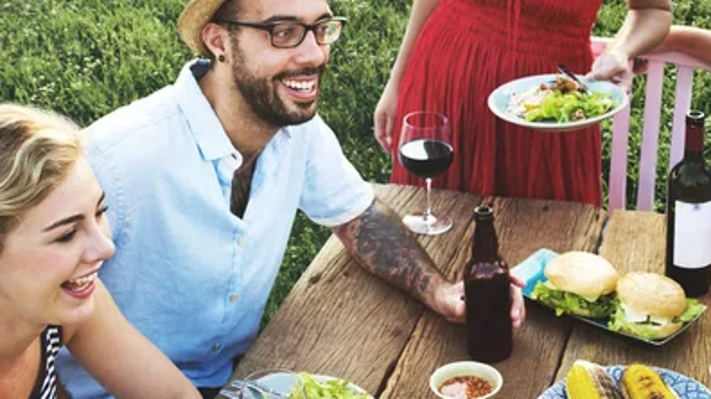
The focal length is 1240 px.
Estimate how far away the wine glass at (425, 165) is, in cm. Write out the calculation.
Edges: (425, 111), (425, 236)
True size ≈ 33.8 cm
Apparent size = 236 - 111 = 125 px
Distance = focal length × true size / apparent size = 1240 × 33.8 / 125 = 335.3 cm
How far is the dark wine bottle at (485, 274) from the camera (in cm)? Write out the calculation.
Edges: (488, 203), (488, 363)
True size ≈ 35.5 cm
Apparent size = 363 - 203 = 160 px
Distance = focal length × true size / apparent size = 1240 × 35.5 / 160 = 275.1 cm
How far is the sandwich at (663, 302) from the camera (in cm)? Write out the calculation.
Edges: (615, 307), (704, 307)
True size ≈ 20.2 cm
Apparent size = 704 - 615 = 89 px
Distance = focal length × true size / apparent size = 1240 × 20.2 / 89 = 281.4 cm
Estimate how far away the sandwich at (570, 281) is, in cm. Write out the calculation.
Edges: (532, 292), (616, 291)
True size ≈ 19.4 cm
Apparent size = √((616 - 532)² + (292 - 291)²) = 84 px
Distance = focal length × true size / apparent size = 1240 × 19.4 / 84 = 286.4 cm
